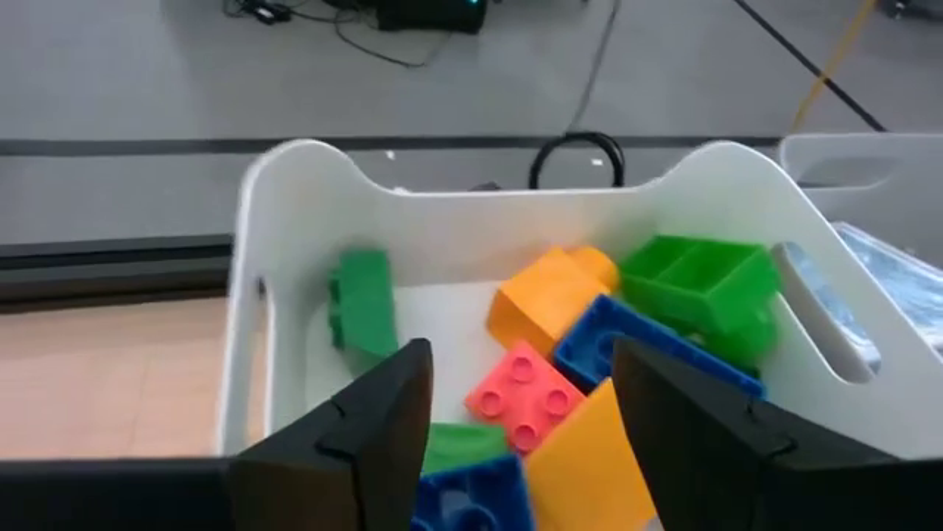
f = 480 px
How far is the orange block at [545, 297] laterally from where the fingertips are (metres)?

0.018 m right

How far forward until the jaws are level with the orange block at [545, 297]?
1. 0.079 m 2. 0.048 m 3. 0.129 m

1.

Does the hand's line of travel pass the white bin at [460, 238] at a distance of 0.032 m or less?
1. No 2. Yes

2.

L/R offset to the green block at [361, 317] from the tips?
1. 0.053 m right 2. 0.053 m left

2.

